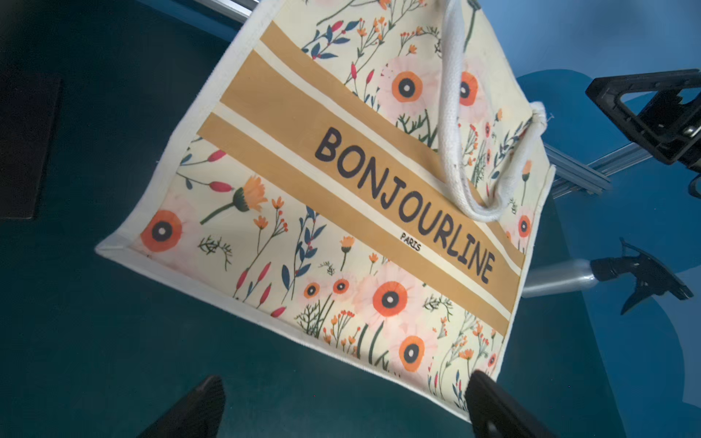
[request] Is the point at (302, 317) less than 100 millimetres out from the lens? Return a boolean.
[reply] False
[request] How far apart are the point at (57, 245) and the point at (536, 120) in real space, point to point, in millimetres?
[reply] Around 466 millimetres.
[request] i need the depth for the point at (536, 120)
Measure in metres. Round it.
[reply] Around 0.27 metres.
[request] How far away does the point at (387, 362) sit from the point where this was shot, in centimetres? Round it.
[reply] Around 23 centimetres.
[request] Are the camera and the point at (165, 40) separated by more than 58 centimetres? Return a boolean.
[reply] False
